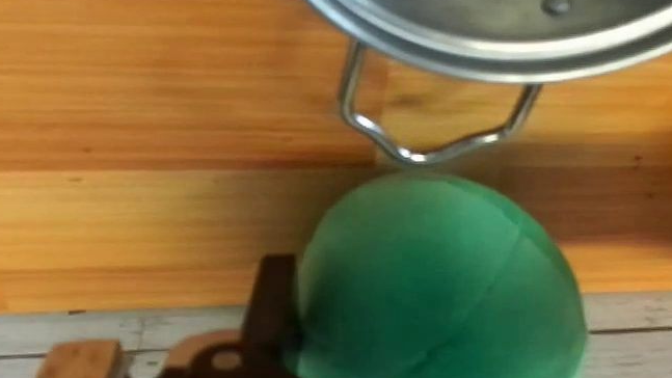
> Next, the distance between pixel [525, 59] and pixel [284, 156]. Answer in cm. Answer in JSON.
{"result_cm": 6.7}
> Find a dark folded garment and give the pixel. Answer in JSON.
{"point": null}
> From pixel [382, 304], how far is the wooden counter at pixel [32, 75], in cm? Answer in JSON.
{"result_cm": 8.5}
